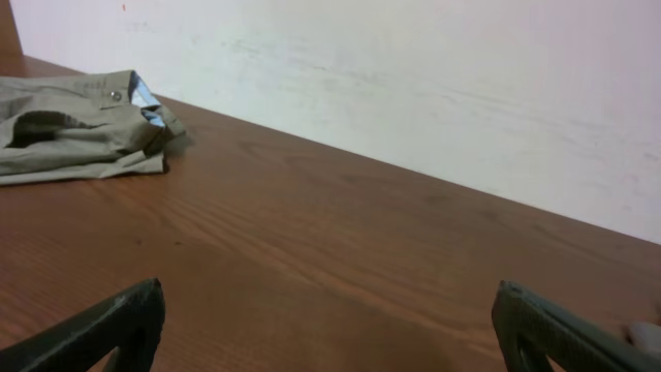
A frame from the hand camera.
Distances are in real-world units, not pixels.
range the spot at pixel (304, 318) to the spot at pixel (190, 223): 17.9cm
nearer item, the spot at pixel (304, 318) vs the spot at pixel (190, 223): the spot at pixel (304, 318)
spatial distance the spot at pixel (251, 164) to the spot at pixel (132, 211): 19.2cm
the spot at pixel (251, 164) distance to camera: 53.6cm
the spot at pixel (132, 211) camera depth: 38.7cm
